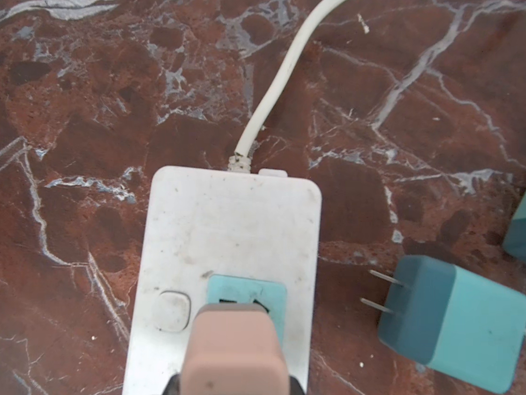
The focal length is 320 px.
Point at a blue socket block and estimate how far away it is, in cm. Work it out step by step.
Pixel: (457, 321)
Endpoints: (436, 370), (474, 274)
Apparent span = √((474 − 436)² + (370 − 274)²) = 103 px
Physical span ≈ 4.0 cm
Depth = focal length × physical span / apparent span = 320 × 4.0 / 103 = 12.4 cm
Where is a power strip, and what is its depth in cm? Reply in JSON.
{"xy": [233, 225], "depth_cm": 13.5}
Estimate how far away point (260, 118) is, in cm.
16.5
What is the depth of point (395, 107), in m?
0.171
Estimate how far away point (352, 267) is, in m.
0.163
